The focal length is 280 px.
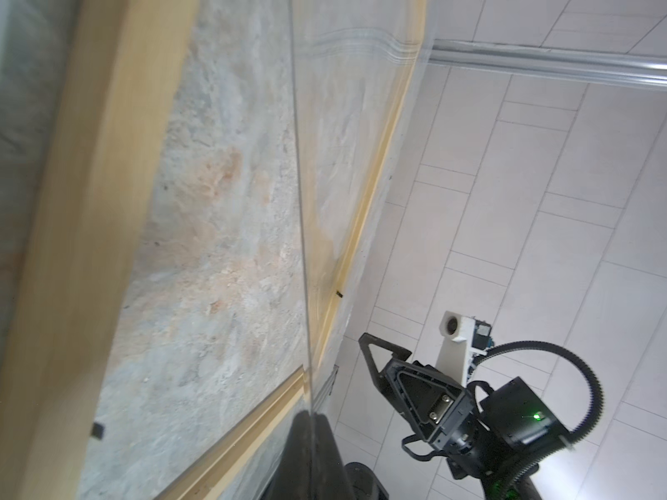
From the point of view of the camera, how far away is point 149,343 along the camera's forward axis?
99 millimetres

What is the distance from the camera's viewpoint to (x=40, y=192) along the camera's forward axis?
5.7cm

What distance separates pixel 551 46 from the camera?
59.6cm

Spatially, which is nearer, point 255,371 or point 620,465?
point 255,371

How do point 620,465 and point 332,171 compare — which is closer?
point 332,171

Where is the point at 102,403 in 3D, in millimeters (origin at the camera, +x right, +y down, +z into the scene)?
(-80, 49, 86)

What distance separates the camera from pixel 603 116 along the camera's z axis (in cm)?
62.5

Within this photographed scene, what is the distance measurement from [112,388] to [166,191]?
0.219ft

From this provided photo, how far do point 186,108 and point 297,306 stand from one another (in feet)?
0.643

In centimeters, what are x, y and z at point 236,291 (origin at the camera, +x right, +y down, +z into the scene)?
(-5.5, 2.2, 15.0)

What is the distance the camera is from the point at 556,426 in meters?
0.332

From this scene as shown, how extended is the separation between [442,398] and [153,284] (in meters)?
0.329

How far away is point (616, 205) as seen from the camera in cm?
61.8

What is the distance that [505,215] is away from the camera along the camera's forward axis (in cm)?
65.8

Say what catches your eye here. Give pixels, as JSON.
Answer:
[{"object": "clear sheet", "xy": [300, 217]}]

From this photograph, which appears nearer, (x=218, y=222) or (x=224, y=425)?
(x=218, y=222)

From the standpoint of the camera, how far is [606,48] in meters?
0.577

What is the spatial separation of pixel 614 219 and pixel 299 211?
713 millimetres
